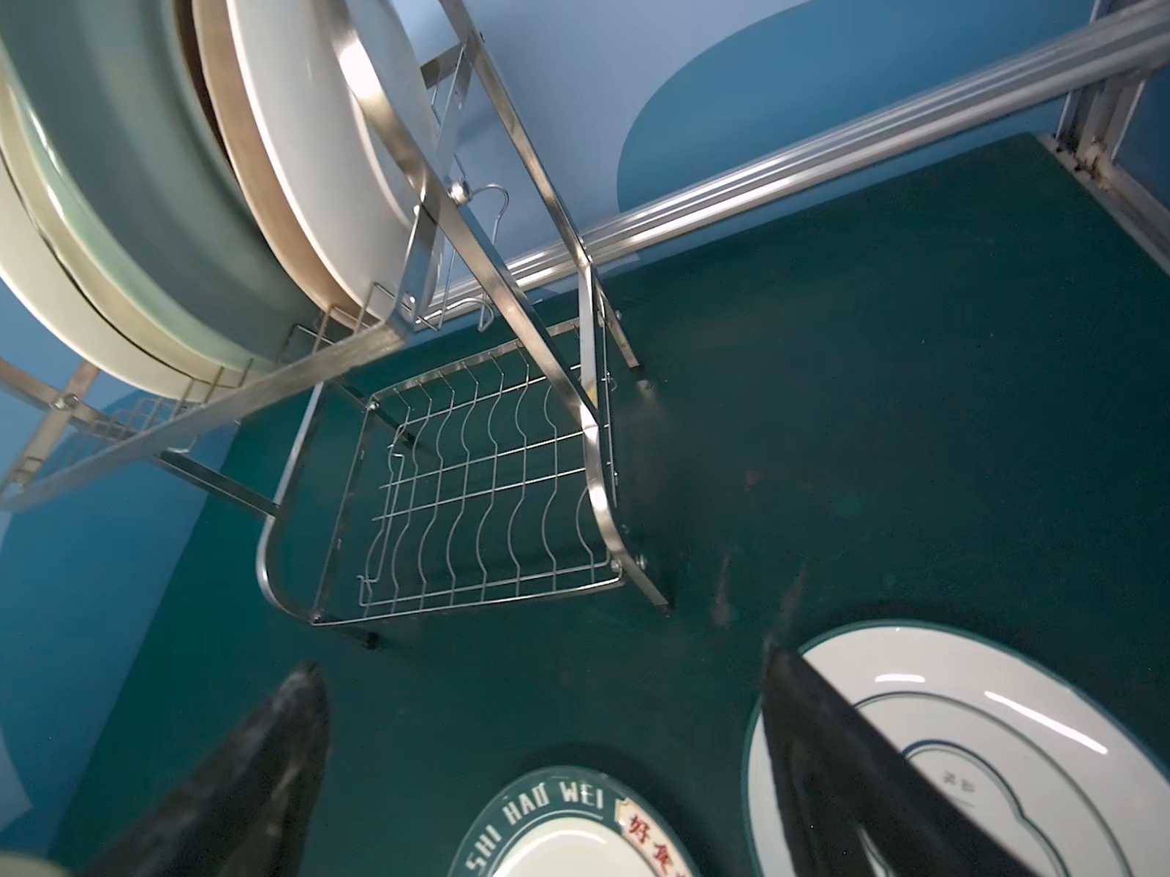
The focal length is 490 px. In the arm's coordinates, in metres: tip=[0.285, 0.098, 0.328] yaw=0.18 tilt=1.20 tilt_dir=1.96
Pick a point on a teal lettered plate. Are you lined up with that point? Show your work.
Teal lettered plate: at (569, 827)
Spot straight below the gripper: (752, 777)
Error right in the picture ≈ -0.130 m
Error up in the picture ≈ -0.022 m
Picture right, in the arm's axes = (cos(yaw), sin(yaw)) = (cos(0.18), sin(0.18)) = (0.984, 0.179)
Picture up, in the arm's axes = (-sin(yaw), cos(yaw)) = (-0.179, 0.984)
Move = error right * picture right + error up * picture up = -0.130 * (0.984, 0.179) + (-0.022) * (-0.179, 0.984) = (-0.124, -0.045) m
Goal = tip + move = (0.285, 0.098) + (-0.124, -0.045) = (0.161, 0.053) m
Length of the move = sqrt((-0.124)^2 + (-0.045)^2) = 0.132 m
Lined up (within 0.02 m)? 0.132 >= 0.02, so no
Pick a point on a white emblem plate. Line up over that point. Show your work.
White emblem plate: at (1004, 758)
Spot straight below the gripper: (752, 777)
Error right in the picture ≈ 0.128 m
Error up in the picture ≈ 0.004 m
Picture right, in the arm's axes = (cos(yaw), sin(yaw)) = (cos(0.18), sin(0.18)) = (0.984, 0.179)
Picture up, in the arm's axes = (-sin(yaw), cos(yaw)) = (-0.179, 0.984)
Move = error right * picture right + error up * picture up = 0.128 * (0.984, 0.179) + 0.004 * (-0.179, 0.984) = (0.125, 0.027) m
Goal = tip + move = (0.285, 0.098) + (0.125, 0.027) = (0.410, 0.125) m
Length of the move = sqrt(0.125^2 + 0.027^2) = 0.128 m
Lined up to begin with (within 0.02 m)? 0.128 >= 0.02, so no
